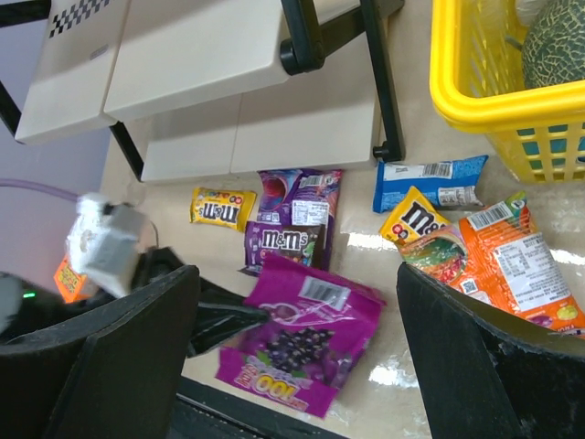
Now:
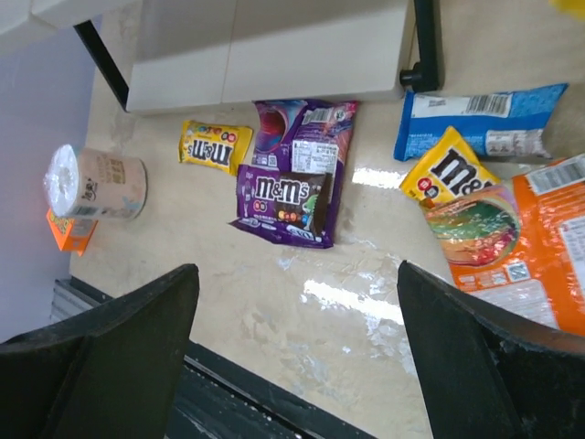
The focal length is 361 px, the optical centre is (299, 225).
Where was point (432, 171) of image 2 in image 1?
[402, 219]
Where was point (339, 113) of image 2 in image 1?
[328, 179]
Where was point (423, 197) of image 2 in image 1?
[397, 238]
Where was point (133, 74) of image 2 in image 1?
[149, 151]
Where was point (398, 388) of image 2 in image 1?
[390, 399]
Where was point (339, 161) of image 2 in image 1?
[330, 215]
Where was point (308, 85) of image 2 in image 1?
[303, 158]
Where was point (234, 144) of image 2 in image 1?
[240, 206]
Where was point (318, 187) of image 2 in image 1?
[315, 236]
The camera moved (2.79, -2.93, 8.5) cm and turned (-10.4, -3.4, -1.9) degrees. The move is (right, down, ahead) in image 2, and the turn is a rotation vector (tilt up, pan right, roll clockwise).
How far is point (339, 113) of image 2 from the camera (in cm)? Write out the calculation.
Same point in image 1: (328, 179)
Lens distortion: small
With the camera's turn undone = (328, 179) rotated by (10.4, 3.4, 1.9) degrees = (354, 111)
Parallax in x = 354 - 339 = 15 px
Pixels from centre = 354 - 299 = 55 px
Depth = (focal length * move right - pixels from centre * move ahead) / parallax = (361 * 2.79 - 55 * 8.5) / 15 = (1007.19 - 467.5) / 15 = 539.69 / 15 = 36.0 cm
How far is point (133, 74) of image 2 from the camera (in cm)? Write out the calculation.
Same point in image 1: (149, 151)
Lens distortion: small
With the camera's turn undone = (149, 151) rotated by (10.4, 3.4, 1.9) degrees = (170, 77)
Parallax in x = 170 - 133 = 37 px
Pixels from centre = 170 - 299 = -129 px
Depth = (focal length * move right - pixels from centre * move ahead) / parallax = (361 * 2.79 - (-129) * 8.5) / 37 = (1007.19 - (-1096.5)) / 37 = 2103.69 / 37 = 56.9 cm
